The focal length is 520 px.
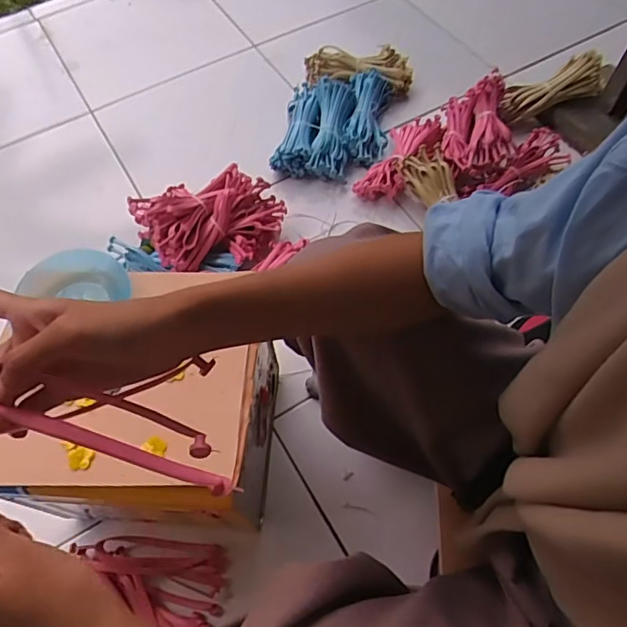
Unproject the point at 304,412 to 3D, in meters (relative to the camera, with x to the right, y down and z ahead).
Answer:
(-0.013, 0.146, 0.764)

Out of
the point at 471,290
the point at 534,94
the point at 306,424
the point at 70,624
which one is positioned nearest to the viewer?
the point at 70,624

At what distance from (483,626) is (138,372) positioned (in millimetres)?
318

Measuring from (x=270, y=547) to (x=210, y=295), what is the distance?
0.471m

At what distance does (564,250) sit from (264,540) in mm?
554

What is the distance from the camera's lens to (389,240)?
37.1 cm

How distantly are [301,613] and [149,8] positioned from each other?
1415 mm

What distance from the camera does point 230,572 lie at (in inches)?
25.99

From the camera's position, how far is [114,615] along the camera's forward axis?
0.261 metres

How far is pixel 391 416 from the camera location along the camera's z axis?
1.518ft

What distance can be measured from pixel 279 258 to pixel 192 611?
0.508 meters

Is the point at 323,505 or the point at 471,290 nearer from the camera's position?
the point at 471,290

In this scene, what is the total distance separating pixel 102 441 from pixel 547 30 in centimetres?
161.5

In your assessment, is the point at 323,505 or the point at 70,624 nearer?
the point at 70,624

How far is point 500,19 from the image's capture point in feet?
4.384

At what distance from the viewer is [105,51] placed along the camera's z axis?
4.123ft

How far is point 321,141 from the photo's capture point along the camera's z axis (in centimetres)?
93.4

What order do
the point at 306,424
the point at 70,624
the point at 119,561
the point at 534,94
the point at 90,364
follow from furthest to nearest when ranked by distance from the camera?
the point at 534,94, the point at 306,424, the point at 119,561, the point at 90,364, the point at 70,624

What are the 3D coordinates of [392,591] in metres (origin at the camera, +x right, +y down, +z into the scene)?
(0.066, 0.232, 0.433)

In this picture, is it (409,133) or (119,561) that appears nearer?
(119,561)

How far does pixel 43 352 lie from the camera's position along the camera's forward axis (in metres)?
0.270

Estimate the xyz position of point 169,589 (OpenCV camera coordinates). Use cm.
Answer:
(-18.2, 34.9, 65.7)

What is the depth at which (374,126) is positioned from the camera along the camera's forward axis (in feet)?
3.201
